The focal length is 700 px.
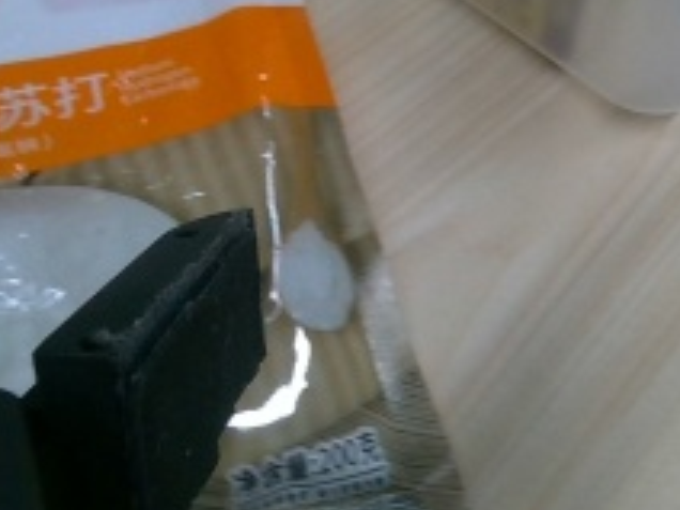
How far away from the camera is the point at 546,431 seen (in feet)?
0.554

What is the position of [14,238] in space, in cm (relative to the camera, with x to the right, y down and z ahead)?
(-7.2, -0.4, 17.3)

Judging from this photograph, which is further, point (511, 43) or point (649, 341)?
point (511, 43)

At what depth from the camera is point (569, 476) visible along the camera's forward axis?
16.4cm

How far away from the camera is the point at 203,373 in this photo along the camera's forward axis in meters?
0.083

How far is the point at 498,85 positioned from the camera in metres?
0.214

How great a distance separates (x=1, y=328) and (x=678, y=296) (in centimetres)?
16.1

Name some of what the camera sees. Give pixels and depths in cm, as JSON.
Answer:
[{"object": "bag", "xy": [30, 75], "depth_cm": 20.0}]

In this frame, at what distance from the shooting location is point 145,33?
206mm

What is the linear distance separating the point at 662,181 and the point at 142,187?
0.472 ft

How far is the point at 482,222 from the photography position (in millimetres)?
195

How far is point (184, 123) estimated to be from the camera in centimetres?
19.2

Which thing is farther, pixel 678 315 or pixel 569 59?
pixel 569 59

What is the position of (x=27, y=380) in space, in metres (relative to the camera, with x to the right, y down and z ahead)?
(-0.061, 0.024, 0.154)

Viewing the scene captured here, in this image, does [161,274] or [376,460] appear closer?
[161,274]

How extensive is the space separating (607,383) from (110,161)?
138 mm

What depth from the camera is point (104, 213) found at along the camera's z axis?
0.180m

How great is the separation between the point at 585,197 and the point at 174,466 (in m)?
0.151
